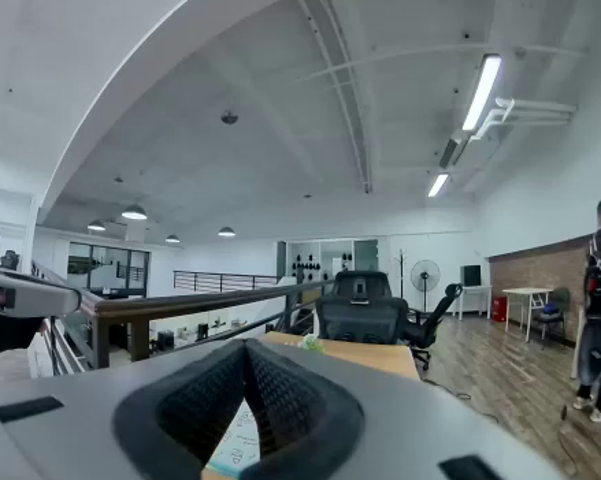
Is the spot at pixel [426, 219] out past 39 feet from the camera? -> No.
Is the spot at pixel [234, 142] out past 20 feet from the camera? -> No.
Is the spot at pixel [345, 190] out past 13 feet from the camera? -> Yes.
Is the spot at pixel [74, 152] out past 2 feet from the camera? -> Yes.
